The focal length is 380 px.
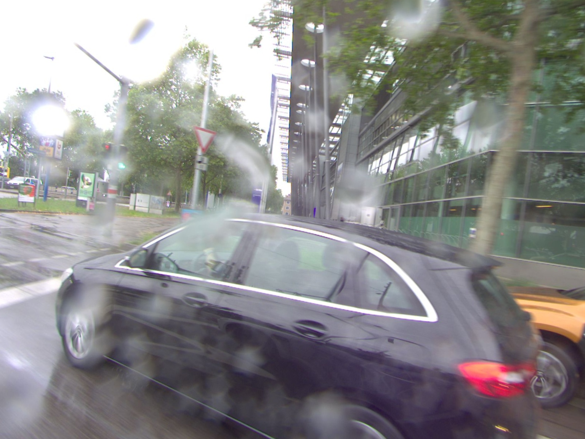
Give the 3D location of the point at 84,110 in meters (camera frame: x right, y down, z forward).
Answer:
(-42.46, -21.46, 80.80)

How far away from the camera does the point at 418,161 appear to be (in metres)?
25.7

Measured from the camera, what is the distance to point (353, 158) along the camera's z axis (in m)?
50.8

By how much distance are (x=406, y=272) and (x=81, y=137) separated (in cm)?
7503

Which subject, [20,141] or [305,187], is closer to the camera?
[305,187]

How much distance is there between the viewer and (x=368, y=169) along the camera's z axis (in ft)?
166

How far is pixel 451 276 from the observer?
1851 mm

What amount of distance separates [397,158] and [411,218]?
7199mm

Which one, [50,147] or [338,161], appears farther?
[338,161]

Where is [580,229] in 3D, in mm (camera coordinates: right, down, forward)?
(11396, 364, 14150)

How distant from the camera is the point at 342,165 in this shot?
51.2 metres

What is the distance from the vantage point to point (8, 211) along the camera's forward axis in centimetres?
1812

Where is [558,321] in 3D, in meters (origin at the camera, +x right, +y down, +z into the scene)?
(2.85, 1.05, 3.82)

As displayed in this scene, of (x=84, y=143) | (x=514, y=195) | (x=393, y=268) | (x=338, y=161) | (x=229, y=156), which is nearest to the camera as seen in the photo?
(x=393, y=268)

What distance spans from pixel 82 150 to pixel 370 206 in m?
60.5

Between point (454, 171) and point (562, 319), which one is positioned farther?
point (454, 171)

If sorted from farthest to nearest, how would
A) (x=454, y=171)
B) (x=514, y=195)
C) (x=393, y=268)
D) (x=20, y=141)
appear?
(x=20, y=141) > (x=454, y=171) > (x=514, y=195) > (x=393, y=268)

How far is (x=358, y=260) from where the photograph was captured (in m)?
2.23

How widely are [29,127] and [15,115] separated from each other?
2.44m

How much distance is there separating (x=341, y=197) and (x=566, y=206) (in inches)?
1445

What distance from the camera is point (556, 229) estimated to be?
14606 mm

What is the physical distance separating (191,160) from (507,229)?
32129mm

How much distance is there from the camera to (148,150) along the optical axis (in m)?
35.3
